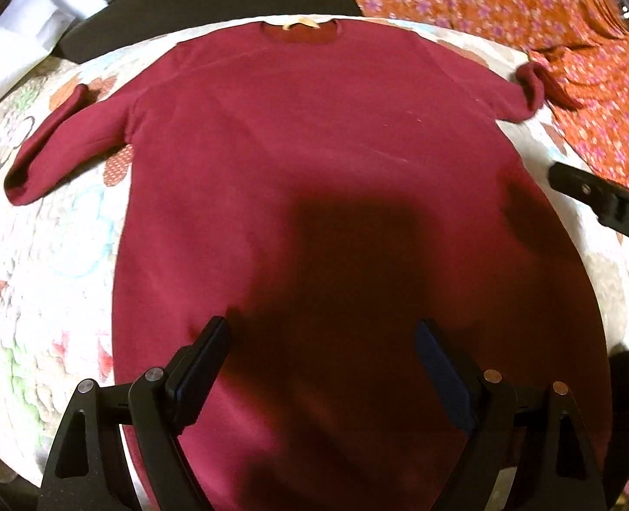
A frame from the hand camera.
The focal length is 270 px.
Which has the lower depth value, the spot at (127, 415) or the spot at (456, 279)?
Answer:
the spot at (127, 415)
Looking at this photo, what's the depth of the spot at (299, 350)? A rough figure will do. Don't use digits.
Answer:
thirteen centimetres
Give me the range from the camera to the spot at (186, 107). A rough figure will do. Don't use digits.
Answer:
eighteen centimetres
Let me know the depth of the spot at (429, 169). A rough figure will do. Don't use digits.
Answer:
seventeen centimetres
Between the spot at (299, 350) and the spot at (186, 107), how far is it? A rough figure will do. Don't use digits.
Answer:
twenty centimetres
